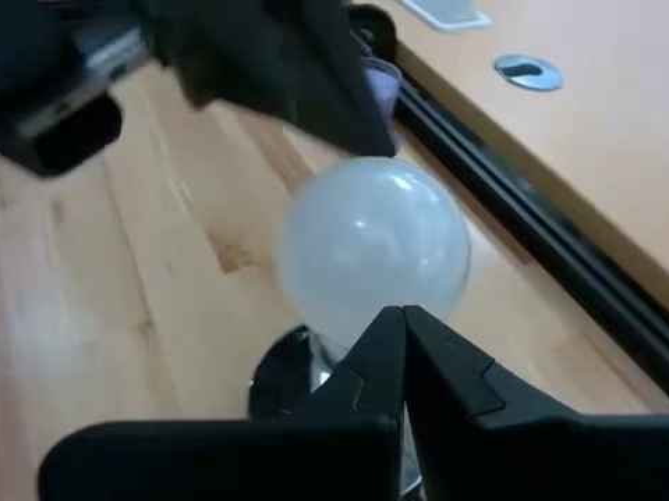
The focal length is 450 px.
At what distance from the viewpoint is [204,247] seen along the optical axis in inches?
11.91

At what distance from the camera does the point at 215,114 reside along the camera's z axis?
402mm

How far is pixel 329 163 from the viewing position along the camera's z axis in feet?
1.195

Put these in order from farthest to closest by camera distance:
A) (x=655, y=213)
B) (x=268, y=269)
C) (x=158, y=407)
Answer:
(x=655, y=213)
(x=268, y=269)
(x=158, y=407)

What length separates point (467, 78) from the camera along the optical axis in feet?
1.456

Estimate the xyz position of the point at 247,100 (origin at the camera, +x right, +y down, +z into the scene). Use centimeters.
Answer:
(-3.2, -5.6, 17.4)

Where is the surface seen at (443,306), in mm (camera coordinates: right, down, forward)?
(32, 16, 131)

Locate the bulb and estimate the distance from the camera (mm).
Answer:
(372, 258), 126 mm

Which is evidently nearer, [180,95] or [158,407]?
[158,407]

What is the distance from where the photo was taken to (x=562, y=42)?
0.521 m

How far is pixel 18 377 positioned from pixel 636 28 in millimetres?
742

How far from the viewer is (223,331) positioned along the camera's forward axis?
261 millimetres

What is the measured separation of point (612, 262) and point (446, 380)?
1.017ft

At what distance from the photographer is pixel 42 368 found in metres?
0.244

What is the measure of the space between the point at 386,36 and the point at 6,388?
433 mm

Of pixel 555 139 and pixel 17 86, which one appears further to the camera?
pixel 555 139

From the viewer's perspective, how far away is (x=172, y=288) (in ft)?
0.918

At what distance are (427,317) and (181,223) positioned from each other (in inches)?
9.91
